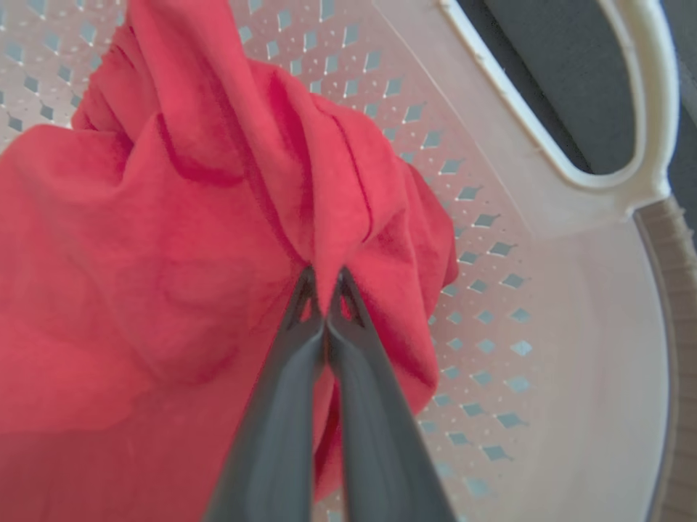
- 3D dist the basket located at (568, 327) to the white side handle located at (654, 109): 2.7 inches
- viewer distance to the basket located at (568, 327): 4.7 inches
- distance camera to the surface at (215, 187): 4.9 inches
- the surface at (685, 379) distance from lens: 3.6 inches
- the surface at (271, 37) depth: 5.2 inches
